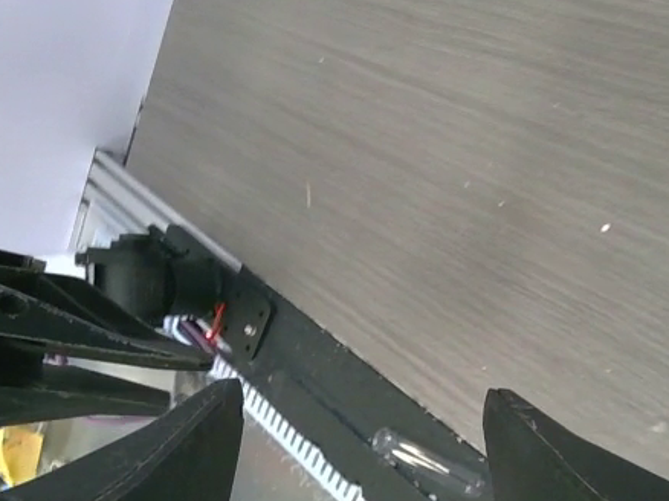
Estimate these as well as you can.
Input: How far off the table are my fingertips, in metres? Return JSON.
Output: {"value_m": 0.301}
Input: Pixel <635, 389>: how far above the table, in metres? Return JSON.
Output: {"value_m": 0.000}
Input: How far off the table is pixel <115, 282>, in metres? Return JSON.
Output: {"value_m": 0.134}
